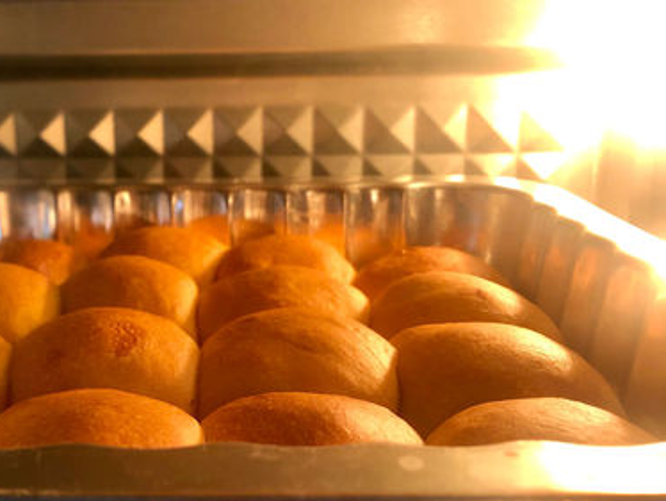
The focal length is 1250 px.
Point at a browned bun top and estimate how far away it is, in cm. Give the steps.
Location: (487, 369)
Opposite edges: (397, 368), (602, 377)
Size in pixels = √((602 - 397)² + (377 - 368)²) = 205 px
True size ≈ 6.5 cm
Distance = focal length × true size / size in pixels = 1250 × 6.5 / 205 = 39.6 cm
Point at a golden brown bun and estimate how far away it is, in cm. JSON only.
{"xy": [91, 423], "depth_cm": 35.2}
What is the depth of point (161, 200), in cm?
53.1
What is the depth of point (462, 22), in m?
0.50
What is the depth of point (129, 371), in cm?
39.8
